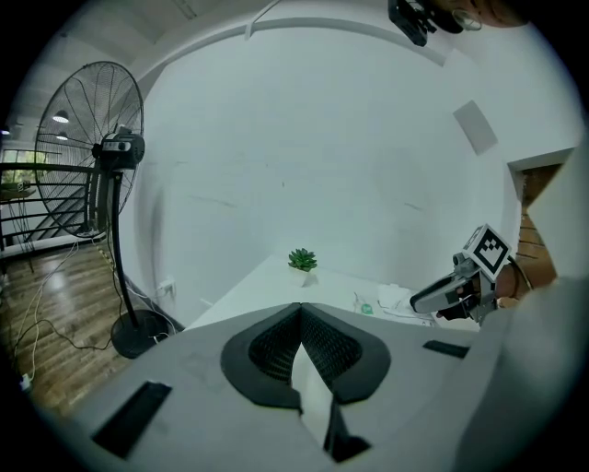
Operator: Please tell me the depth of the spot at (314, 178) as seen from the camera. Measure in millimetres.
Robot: 441
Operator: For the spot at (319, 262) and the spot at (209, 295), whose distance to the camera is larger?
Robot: spot at (209, 295)
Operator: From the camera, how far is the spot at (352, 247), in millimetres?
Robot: 452
